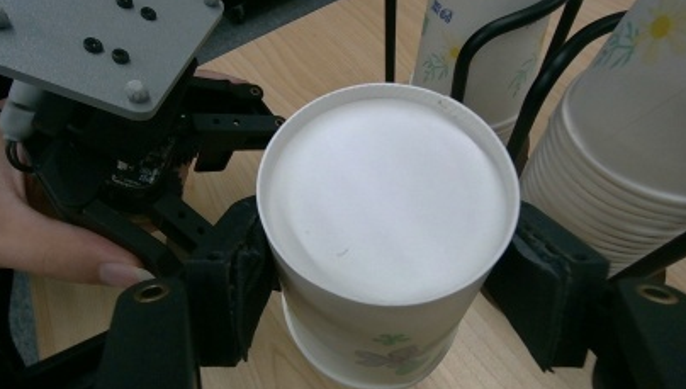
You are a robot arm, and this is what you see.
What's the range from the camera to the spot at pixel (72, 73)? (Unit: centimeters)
10.3

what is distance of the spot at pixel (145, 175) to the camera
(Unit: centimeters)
14.8

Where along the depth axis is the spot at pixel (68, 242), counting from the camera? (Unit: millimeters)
136

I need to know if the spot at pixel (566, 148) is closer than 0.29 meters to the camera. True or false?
True

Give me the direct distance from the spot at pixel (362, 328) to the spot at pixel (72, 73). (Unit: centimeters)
10.4

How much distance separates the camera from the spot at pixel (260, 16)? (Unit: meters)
1.465

